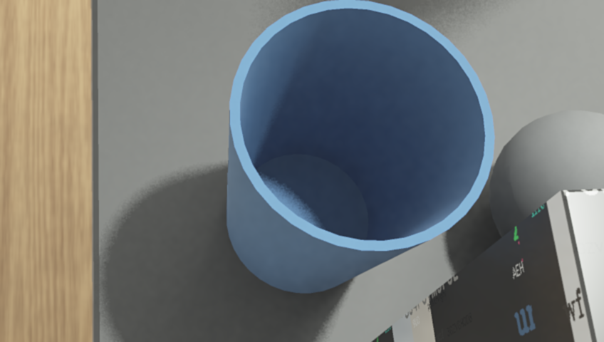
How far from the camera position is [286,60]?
1.122ft

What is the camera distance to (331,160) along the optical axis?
0.41m

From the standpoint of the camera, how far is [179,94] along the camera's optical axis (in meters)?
0.41

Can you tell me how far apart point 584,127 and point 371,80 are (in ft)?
0.26

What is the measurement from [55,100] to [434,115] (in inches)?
41.04

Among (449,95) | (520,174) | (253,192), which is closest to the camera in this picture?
(253,192)

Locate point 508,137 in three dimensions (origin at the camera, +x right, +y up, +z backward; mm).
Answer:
(85, 14, -434)

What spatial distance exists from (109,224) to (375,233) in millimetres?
98

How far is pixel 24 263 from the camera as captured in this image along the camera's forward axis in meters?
1.25

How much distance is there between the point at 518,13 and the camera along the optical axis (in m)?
0.46

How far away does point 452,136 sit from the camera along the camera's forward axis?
1.121 feet

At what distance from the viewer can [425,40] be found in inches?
13.12

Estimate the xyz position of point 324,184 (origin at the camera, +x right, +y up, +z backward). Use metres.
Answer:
(0.009, -0.005, -0.405)

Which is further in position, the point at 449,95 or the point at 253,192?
the point at 449,95

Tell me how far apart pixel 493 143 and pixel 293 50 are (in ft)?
0.23

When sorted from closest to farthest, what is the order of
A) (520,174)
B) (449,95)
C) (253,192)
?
1. (253,192)
2. (449,95)
3. (520,174)

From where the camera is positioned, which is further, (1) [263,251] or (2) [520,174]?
(2) [520,174]

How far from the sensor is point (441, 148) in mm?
349

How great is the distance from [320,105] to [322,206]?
0.04m

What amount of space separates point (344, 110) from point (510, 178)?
0.211ft

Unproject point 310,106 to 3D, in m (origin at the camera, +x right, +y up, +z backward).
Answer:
(0.003, 0.023, -0.378)

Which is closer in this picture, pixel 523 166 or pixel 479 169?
pixel 479 169

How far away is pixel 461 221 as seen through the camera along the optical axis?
416 mm
